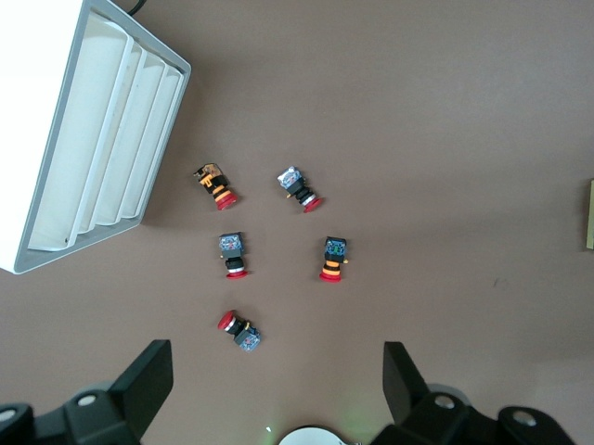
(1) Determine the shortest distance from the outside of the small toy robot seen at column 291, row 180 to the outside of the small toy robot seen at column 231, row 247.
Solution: approx. 102mm
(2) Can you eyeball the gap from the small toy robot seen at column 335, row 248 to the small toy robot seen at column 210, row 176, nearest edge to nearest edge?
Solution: approx. 165mm
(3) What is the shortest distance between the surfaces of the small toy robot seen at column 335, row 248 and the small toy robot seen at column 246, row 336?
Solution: approx. 158mm
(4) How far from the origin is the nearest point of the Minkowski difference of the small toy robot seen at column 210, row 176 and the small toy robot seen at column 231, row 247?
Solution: approx. 43mm
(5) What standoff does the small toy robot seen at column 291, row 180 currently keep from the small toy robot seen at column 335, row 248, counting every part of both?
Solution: approx. 52mm
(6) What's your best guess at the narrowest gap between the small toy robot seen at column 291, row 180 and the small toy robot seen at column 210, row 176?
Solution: approx. 75mm
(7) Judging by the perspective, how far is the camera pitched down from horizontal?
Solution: approx. 80 deg
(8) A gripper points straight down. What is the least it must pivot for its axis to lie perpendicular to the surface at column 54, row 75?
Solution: approx. 0 deg
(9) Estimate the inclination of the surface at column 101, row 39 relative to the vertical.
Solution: approx. 15 deg
